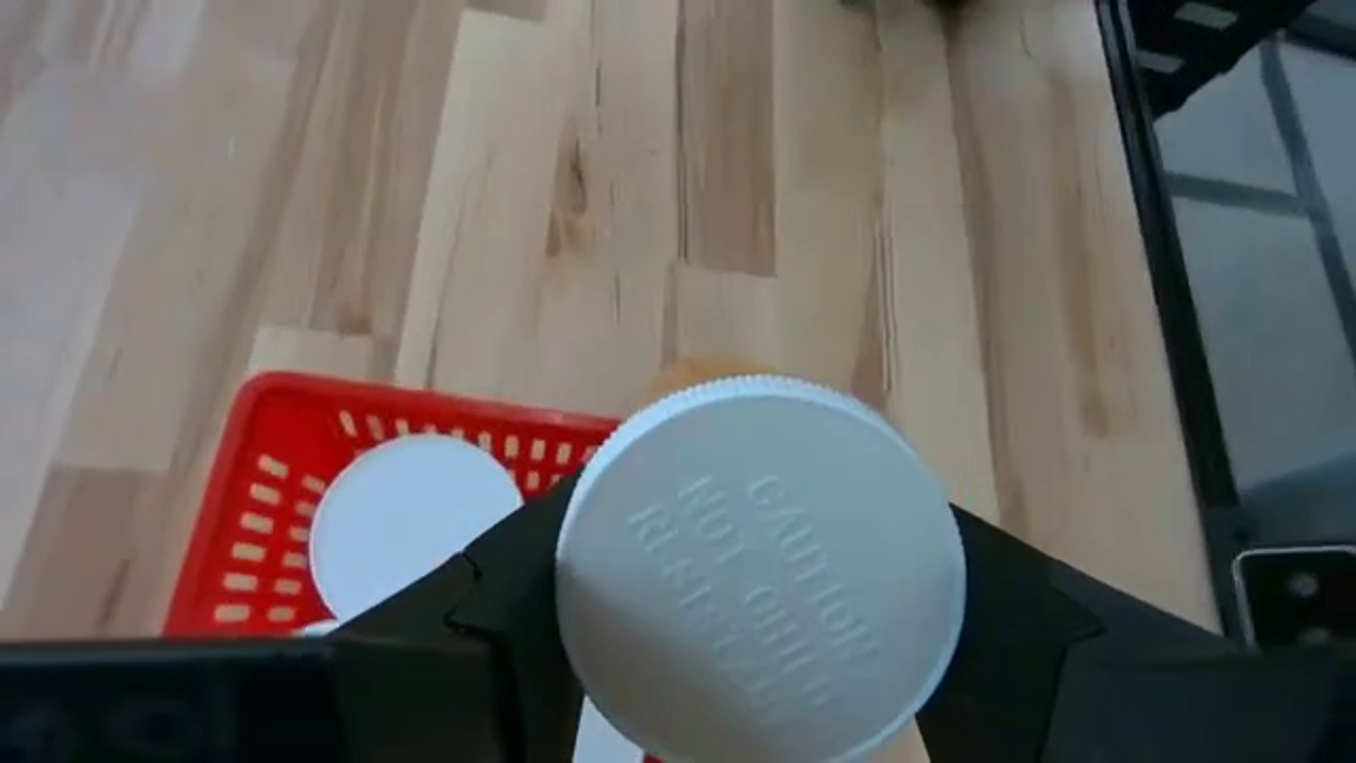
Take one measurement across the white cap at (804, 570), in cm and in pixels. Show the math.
Real size ≈ 4.5 cm
Opposite edges: (558, 570), (962, 570)
Apparent size = 962 − 558 = 404 px
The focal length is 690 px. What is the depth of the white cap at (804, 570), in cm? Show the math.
Distance = focal length × real size / apparent size = 690 × 4.5 / 404 = 7.7 cm
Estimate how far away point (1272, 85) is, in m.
1.730
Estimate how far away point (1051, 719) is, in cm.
6.2
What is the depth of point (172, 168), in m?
0.227
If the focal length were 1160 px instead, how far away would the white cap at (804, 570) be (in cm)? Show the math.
Distance = focal length × real size / apparent size = 1160 × 4.5 / 404 = 12.9 cm
